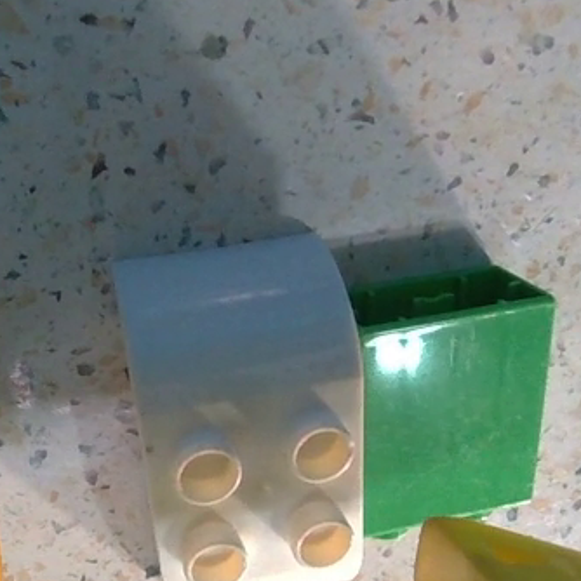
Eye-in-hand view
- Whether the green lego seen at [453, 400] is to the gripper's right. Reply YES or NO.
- YES
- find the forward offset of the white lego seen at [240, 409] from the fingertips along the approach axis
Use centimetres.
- Approximately 0.8cm
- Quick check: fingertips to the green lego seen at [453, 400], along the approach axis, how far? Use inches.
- Approximately 0.7in
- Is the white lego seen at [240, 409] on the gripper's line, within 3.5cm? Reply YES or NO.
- YES
